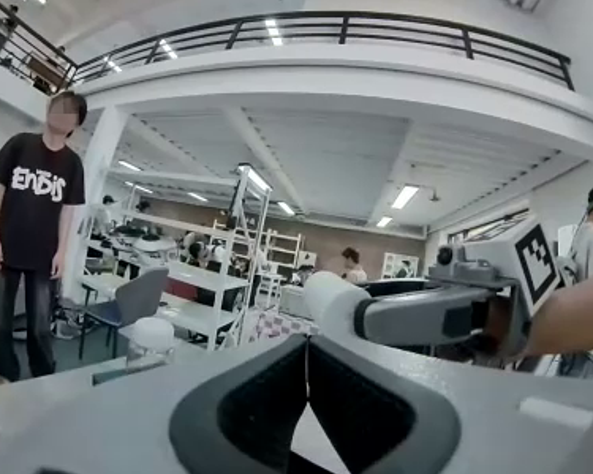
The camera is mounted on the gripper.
How far into the scene is the spot at pixel [513, 214], counting from the camera, in meters? Use a full sentence.

Measured from the camera, the spot at pixel [513, 214] is 2.88 metres away.

For this image, determine the depth of the spot at pixel [385, 18]. (Unit: meters) Use a full sentence.

The picture puts the spot at pixel [385, 18] at a depth of 1.94 metres.

How far is the spot at pixel [402, 130] from the spot at pixel [385, 18], in meters? Use a full sentence.

Measured in 3D, the distance from the spot at pixel [402, 130] to the spot at pixel [385, 18] is 1.33 metres.

Can you tell how far the spot at pixel [179, 79] is from the camera, in meters? Use a full sentence.

The distance from the camera to the spot at pixel [179, 79] is 2.12 metres.

which one is more distant the spot at pixel [356, 94] or the spot at pixel [165, 312]
Use a full sentence.

Looking at the spot at pixel [356, 94] and the spot at pixel [165, 312], the one further back is the spot at pixel [165, 312].

Depth of the spot at pixel [402, 130] from the viewer, in meters? Use a full sentence.

The camera is separated from the spot at pixel [402, 130] by 2.42 metres.

How far away does the spot at pixel [274, 22] sit from the point where this was shot, in meters? Use a full sentence.

In camera coordinates, the spot at pixel [274, 22] has a depth of 2.22 metres.

